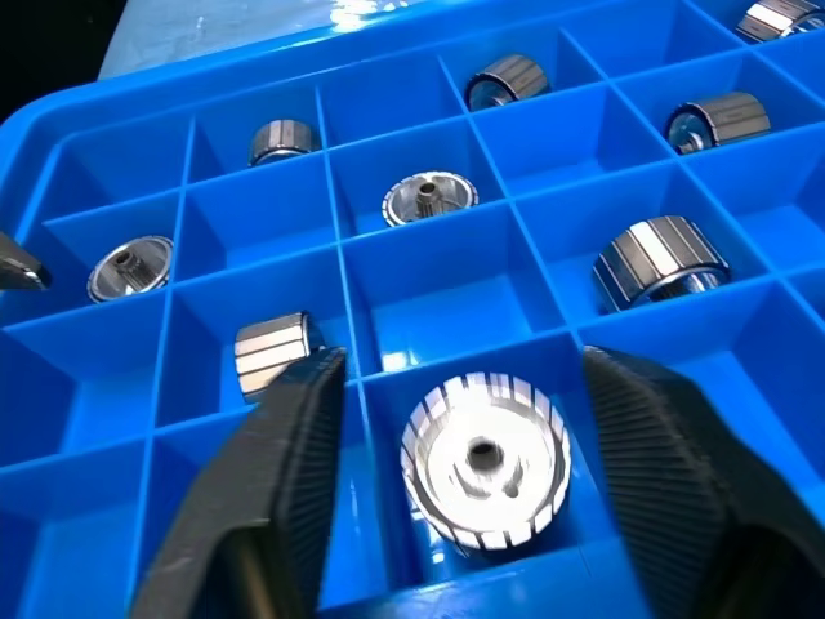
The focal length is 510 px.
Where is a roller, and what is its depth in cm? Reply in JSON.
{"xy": [486, 461], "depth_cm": 11.9}
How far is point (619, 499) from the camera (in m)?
0.084
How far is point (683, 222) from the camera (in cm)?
15.0
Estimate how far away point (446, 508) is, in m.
0.115
